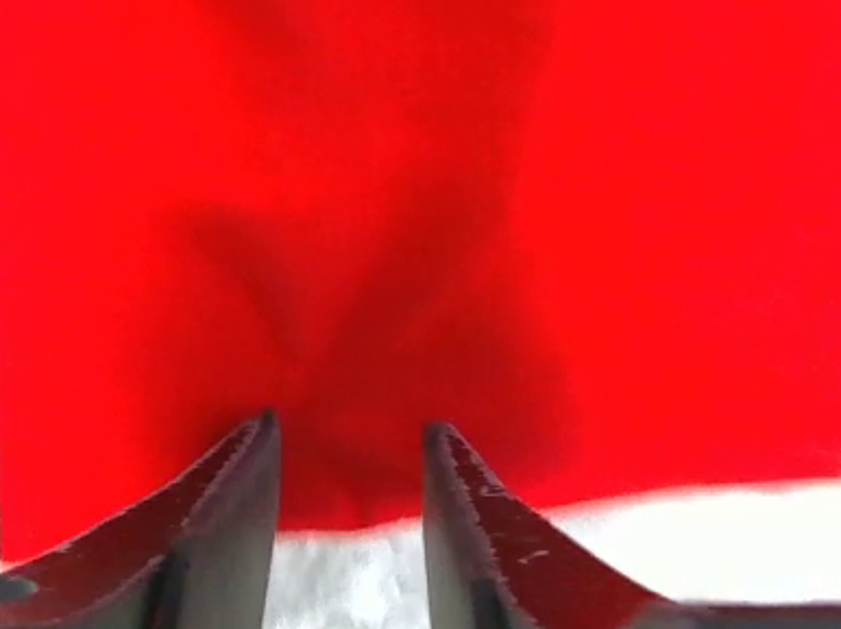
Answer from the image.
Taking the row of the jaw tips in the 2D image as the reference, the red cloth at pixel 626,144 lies above it.
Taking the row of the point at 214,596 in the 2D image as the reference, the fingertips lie above it.
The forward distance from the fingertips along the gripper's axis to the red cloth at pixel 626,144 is 4.6 centimetres.
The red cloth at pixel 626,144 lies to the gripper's right.
